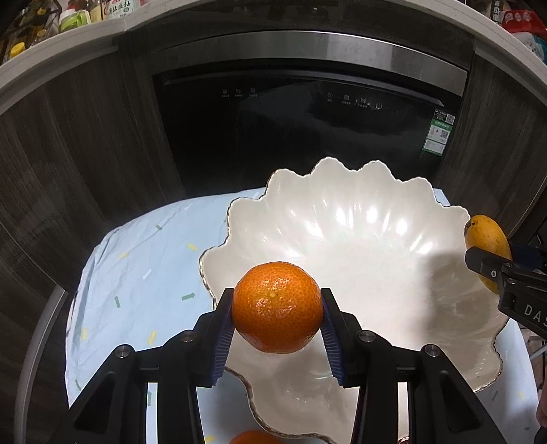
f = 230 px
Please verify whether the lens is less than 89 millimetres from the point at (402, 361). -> Yes.
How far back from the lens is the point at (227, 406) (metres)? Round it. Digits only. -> 0.14
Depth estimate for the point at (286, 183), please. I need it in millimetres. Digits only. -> 234
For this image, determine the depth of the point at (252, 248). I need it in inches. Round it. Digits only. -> 8
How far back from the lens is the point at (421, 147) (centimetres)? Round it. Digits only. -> 33
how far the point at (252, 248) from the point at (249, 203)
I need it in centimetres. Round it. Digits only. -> 4
